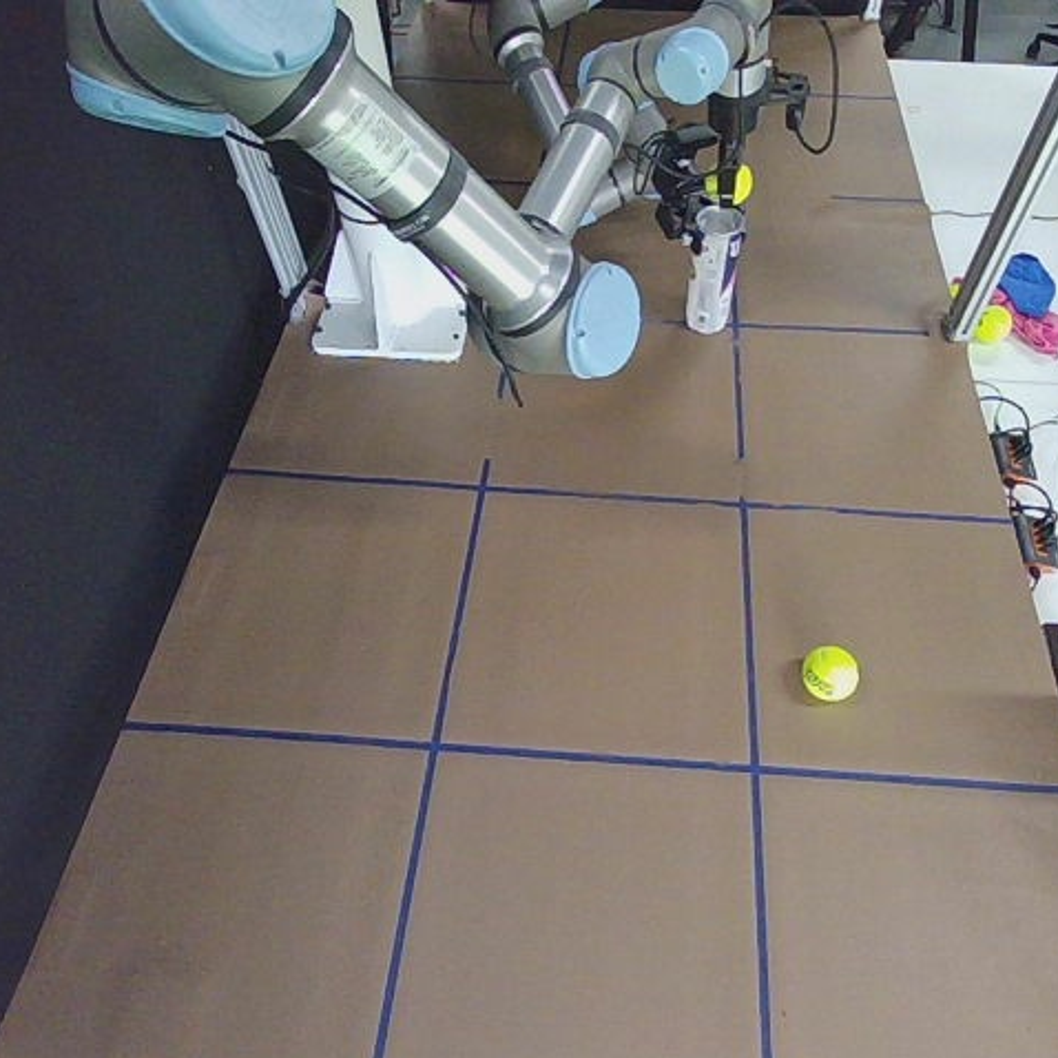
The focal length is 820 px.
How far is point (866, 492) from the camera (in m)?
1.258
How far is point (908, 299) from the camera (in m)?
1.510
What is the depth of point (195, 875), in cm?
94.0
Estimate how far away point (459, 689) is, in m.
1.069
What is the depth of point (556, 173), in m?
0.997
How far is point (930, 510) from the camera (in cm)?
123.4
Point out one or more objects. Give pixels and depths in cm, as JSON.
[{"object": "yellow tennis ball", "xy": [831, 671], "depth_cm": 101.4}, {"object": "blue cloth", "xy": [1025, 279], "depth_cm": 168.1}]
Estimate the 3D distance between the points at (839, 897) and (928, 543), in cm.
52.4
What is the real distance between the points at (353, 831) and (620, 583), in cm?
46.8
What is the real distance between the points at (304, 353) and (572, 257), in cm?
78.1
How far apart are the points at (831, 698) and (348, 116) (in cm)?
82.9
